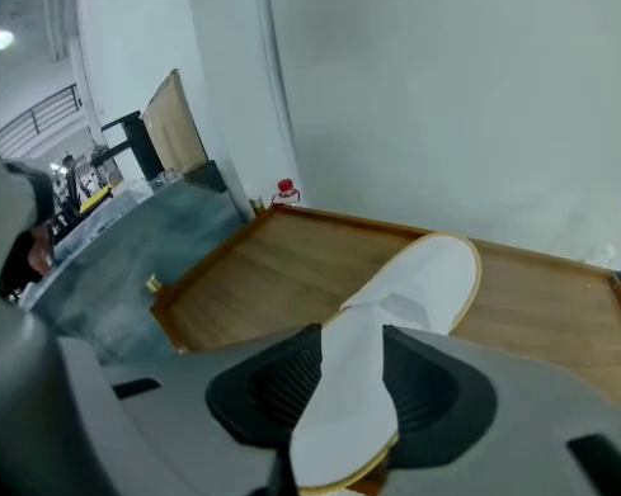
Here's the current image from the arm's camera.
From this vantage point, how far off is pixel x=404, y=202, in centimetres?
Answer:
It's 40 cm away.
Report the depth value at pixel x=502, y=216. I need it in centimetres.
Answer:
29 cm from the camera.
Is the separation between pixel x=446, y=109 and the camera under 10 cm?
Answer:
no
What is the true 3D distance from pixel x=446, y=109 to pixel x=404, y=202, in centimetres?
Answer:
roughly 22 cm
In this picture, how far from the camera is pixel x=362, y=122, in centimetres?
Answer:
It's about 33 cm away.
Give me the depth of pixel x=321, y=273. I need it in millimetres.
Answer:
Somewhere near 263 mm.
